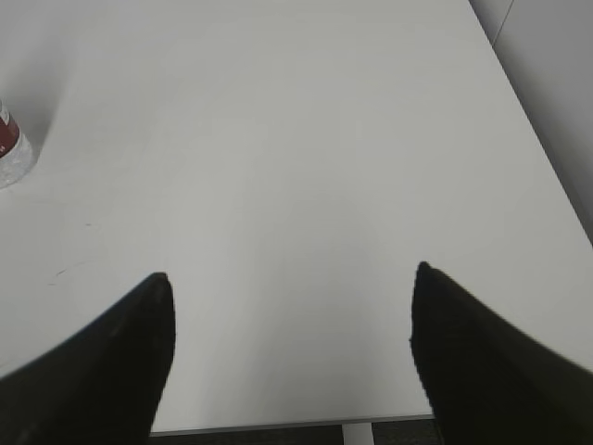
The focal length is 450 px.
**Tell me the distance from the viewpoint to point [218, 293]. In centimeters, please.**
Approx. 33.9 centimeters.

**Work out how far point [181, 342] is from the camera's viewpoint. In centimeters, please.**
Approx. 31.6 centimeters.

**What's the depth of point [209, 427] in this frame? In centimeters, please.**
Approx. 28.6 centimeters.

